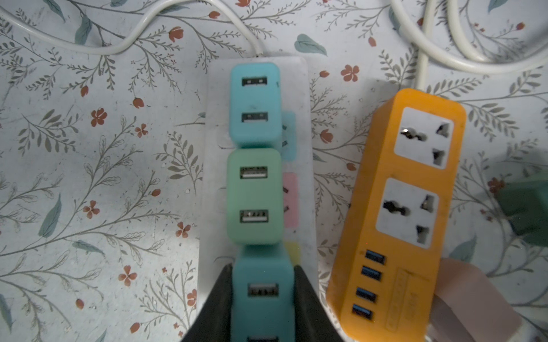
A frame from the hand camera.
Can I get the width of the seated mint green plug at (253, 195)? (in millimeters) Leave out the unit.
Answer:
25
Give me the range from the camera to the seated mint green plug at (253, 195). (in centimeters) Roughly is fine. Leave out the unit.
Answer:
9
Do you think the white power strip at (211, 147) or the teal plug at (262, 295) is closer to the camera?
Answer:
teal plug
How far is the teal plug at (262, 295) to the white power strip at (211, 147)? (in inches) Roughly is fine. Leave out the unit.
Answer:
4
